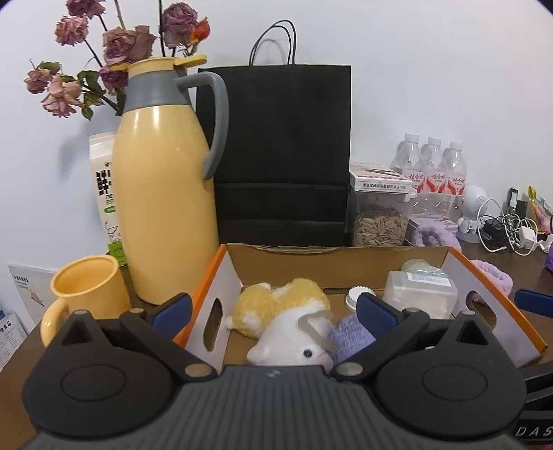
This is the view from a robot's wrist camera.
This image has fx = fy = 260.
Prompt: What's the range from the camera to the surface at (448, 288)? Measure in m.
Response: Approx. 0.238 m.

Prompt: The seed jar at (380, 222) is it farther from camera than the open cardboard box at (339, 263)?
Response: Yes.

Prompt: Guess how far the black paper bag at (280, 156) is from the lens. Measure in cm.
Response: Approx. 40.5 cm.

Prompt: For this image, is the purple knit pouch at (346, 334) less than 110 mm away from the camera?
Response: No.

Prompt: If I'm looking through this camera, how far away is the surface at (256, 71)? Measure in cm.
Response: Approx. 35.9 cm.

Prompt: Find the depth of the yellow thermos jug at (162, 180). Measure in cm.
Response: Approx. 26.3 cm.

